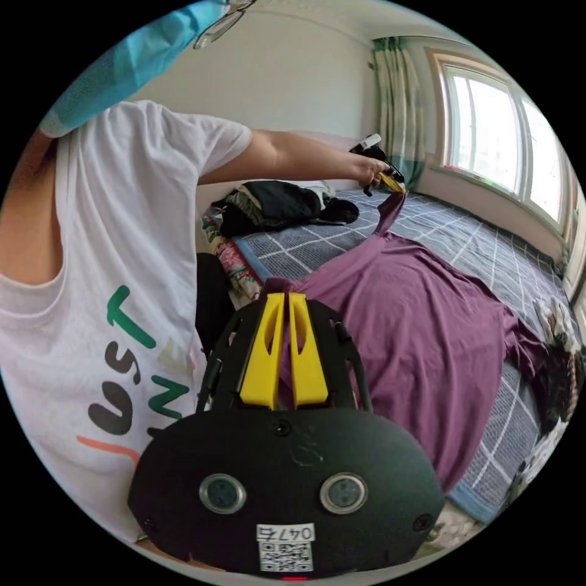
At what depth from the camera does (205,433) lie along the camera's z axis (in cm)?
4.1

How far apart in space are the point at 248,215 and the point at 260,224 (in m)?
0.062

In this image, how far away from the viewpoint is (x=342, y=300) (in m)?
0.377

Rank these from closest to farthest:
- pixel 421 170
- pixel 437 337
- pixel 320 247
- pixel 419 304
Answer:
pixel 437 337 < pixel 419 304 < pixel 320 247 < pixel 421 170

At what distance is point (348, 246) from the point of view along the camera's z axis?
56.5cm

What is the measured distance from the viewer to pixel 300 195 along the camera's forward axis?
2.269 ft

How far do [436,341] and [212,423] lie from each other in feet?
1.298

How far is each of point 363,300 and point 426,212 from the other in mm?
1183

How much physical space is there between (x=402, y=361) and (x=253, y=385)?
29.2 centimetres

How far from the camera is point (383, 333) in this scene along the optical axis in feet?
0.988

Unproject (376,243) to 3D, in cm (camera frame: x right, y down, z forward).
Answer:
(28.7, -18.3, 52.9)

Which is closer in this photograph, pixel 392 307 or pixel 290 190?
pixel 392 307

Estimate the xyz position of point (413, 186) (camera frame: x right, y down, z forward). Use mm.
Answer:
(1333, -1212, 1376)

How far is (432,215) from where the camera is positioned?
0.900 m

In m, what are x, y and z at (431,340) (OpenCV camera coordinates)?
(0.282, 0.089, 0.275)

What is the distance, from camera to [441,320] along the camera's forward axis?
12.00 inches

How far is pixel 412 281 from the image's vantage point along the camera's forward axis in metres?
0.412

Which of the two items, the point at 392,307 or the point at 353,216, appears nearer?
the point at 392,307

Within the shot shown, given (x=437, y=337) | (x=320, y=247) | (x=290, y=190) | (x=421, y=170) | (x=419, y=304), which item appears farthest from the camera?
(x=421, y=170)

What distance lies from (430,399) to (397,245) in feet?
1.747

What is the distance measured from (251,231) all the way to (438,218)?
1228 millimetres

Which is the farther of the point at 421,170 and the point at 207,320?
the point at 421,170

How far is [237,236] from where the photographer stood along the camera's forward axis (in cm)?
66.6
